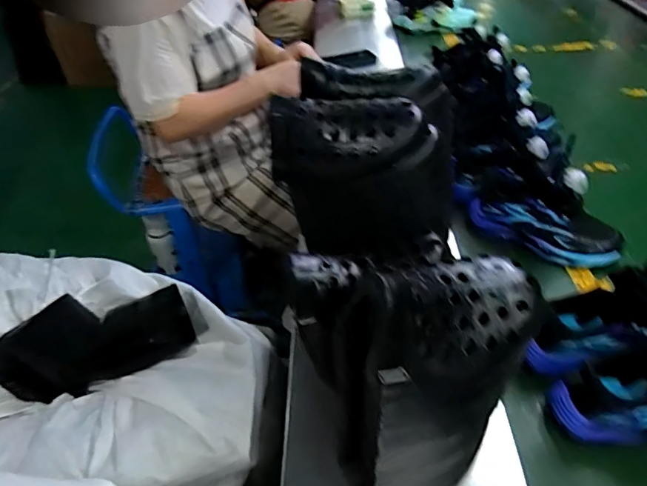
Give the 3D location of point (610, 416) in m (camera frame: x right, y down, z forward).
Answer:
(0.291, 0.176, 0.476)

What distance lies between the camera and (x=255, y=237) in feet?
3.663

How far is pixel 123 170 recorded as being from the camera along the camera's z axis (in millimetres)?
1438

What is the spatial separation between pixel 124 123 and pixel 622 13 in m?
1.788

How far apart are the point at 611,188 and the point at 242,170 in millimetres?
727

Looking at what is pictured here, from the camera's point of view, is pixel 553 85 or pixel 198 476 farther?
pixel 553 85

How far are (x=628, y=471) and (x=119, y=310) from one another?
62.7 cm

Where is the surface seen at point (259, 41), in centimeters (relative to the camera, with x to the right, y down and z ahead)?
(-15.2, -47.6, 111.0)

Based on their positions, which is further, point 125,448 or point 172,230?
point 172,230

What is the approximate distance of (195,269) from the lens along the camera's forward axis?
1345 mm

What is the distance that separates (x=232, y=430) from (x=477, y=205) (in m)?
0.505

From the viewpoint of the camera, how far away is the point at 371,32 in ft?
5.104

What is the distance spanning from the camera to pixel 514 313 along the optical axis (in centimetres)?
32.4

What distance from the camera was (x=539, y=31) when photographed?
1.827 meters

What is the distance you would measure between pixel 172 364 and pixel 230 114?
0.504 m

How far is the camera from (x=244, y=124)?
1062mm

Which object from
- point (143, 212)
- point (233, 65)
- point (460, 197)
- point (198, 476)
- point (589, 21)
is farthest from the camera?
point (589, 21)

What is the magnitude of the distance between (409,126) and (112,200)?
34.01 inches

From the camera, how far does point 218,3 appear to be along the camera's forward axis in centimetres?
93.8

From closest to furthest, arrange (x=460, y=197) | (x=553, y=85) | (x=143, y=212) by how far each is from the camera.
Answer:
(x=460, y=197) < (x=143, y=212) < (x=553, y=85)

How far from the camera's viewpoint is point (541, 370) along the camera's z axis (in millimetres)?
539

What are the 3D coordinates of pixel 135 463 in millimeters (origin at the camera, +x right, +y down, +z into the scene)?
(-194, 228, 486)

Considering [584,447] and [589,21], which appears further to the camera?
[589,21]
